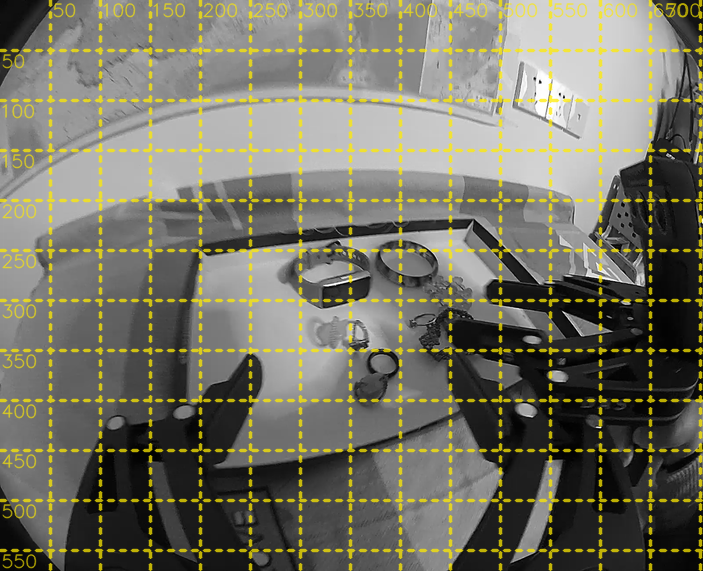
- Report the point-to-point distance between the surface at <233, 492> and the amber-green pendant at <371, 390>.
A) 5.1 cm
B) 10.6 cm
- B)
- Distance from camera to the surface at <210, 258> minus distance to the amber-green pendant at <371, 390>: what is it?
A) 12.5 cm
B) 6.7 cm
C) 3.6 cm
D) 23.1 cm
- B)
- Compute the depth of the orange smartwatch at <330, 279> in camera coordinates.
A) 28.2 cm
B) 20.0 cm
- B)
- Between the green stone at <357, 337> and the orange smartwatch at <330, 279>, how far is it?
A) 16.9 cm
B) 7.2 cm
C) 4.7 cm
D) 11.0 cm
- C)
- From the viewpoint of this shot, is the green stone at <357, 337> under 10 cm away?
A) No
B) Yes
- A)
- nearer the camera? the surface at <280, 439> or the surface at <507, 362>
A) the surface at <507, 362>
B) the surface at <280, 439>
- A)
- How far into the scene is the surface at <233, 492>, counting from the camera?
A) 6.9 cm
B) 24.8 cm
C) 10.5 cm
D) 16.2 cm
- C)
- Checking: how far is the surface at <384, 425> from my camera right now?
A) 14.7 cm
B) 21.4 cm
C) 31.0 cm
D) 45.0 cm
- A)
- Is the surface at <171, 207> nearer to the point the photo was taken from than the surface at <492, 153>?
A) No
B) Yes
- B)
